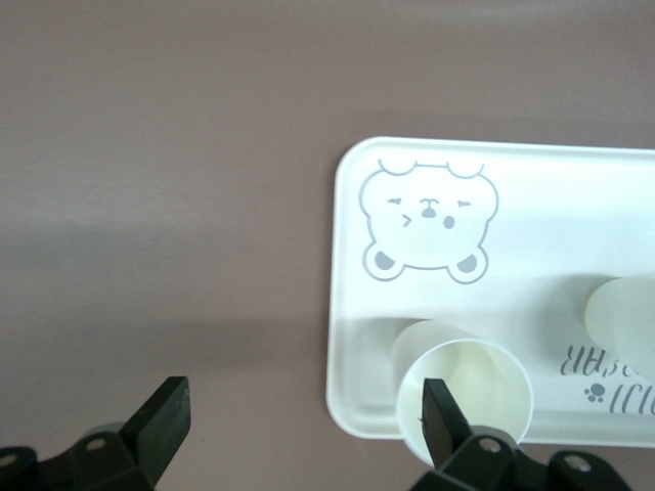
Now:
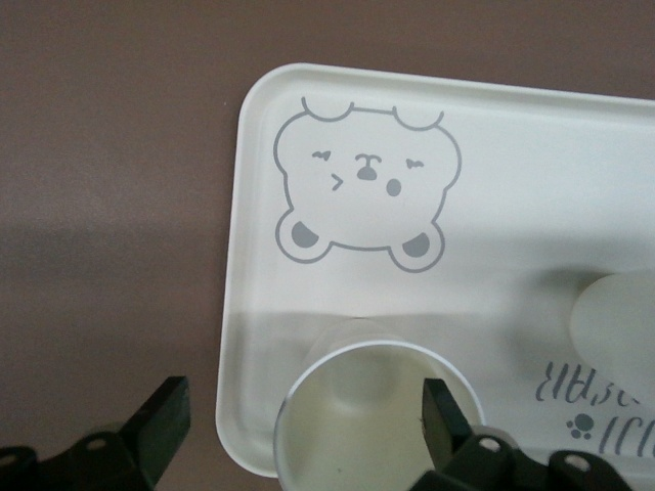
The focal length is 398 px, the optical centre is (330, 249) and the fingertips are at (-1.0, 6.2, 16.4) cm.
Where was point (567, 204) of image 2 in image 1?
[579, 228]
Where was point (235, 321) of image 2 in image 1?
[338, 326]
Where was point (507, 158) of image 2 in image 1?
[532, 195]
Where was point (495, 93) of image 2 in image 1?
[523, 150]
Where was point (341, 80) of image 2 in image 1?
[408, 146]
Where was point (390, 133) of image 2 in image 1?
[445, 182]
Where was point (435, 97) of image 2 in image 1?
[478, 153]
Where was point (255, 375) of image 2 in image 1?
[353, 364]
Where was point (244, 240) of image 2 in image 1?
[342, 267]
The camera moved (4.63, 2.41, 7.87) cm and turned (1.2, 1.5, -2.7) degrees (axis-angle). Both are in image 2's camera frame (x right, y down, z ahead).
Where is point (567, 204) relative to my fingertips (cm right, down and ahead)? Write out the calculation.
Match in image 1: (579, 228)
Lens distortion: small
With the camera's turn undone = (579, 228) rotated by (-1.2, -1.5, 2.7) degrees = (565, 248)
Parallax in y = 248 − 204 = 44 px
Pixels from centre = 248 − 249 = -1 px
Depth = (focal length × move down − pixels from centre × move ahead) / parallax = (398 × 2.41 − (-1) × 7.87) / 44 = (959.18 − (-7.87)) / 44 = 967.05 / 44 = 22.0 cm
Right of the camera ≈ 13.2 cm
Down from the camera ≈ -2.6 cm
From the fingertips = (right, down, depth) − fingertips = (13.2, -2.6, 22.0) − (-1.0, 6.2, 16.4) = (14.2, -8.8, 5.6) cm
Between the fingers? no
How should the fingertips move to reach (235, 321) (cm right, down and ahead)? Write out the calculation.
Match in image 1: (338, 326)
Lens distortion: small
With the camera's turn undone = (338, 326) rotated by (-1.2, -1.5, 2.7) degrees = (324, 335)
Parallax in x = 324 − 235 = 89 px
Pixels from centre = 324 − 330 = -6 px
Depth = (focal length × move right − pixels from centre × move ahead) / parallax = (398 × 4.63 − (-6) × 7.87) / 89 = (1842.74 − (-47.22)) / 89 = 1889.96 / 89 = 21.2 cm
Right of the camera = (x − centre x) × depth / focal length = (235 − 330) × 21.2 / 398 = -5.1 cm
Down from the camera = (y − centre y) × depth / focal length = (321 − 249) × 21.2 / 398 = 3.8 cm
From the fingertips = (right, down, depth) − fingertips = (-5.1, 3.8, 21.2) − (-1.0, 6.2, 16.4) = (-4.1, -2.4, 4.8) cm
Between the fingers? no
